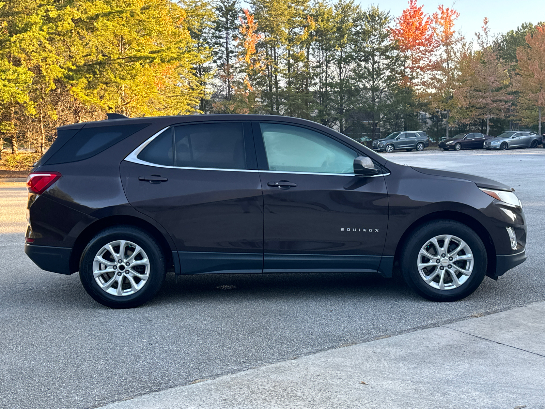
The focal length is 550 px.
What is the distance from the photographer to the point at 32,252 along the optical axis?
5.12 meters

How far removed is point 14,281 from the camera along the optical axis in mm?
6184

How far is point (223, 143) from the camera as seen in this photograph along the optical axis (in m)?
5.24

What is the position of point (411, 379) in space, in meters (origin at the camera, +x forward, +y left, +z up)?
(3.44, -0.87, -1.10)

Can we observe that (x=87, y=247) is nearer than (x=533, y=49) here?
Yes

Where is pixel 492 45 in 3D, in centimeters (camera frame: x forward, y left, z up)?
(5588, -2237, 1616)

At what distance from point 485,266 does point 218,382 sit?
2.96 meters

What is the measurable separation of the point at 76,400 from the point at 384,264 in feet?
9.83

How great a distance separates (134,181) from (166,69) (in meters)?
28.3

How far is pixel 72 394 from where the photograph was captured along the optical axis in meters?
3.29

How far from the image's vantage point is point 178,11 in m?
33.1

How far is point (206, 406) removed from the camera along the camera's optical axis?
3.09 meters

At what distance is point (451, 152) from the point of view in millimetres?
40531

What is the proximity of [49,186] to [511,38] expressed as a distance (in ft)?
262

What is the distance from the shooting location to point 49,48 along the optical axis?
21312mm

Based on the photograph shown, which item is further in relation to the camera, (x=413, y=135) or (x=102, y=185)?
(x=413, y=135)

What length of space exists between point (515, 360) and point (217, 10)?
2479 inches

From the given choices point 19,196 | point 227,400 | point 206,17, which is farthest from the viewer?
point 206,17

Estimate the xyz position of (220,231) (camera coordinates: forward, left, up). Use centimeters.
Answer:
(506, 48, -25)

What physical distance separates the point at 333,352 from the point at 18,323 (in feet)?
8.99

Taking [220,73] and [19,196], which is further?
[220,73]

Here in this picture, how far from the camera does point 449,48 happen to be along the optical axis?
52562 millimetres

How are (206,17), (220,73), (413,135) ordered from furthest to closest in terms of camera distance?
(220,73) > (413,135) > (206,17)
